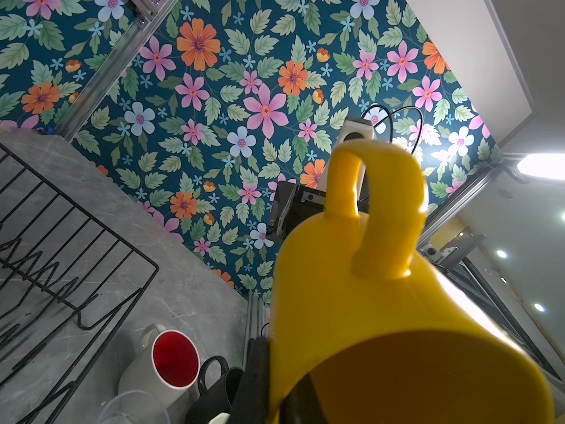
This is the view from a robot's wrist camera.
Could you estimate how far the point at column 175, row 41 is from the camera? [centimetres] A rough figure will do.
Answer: Estimated at 66 cm.
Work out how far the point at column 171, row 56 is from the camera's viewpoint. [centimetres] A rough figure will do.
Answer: It's about 67 cm away.
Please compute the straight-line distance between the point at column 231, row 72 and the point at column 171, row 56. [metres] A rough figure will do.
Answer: They're about 0.17 m apart.
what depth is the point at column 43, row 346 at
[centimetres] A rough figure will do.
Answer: Somewhere near 30 cm.
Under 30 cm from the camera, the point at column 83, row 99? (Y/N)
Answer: N
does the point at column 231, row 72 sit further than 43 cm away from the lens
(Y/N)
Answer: Y
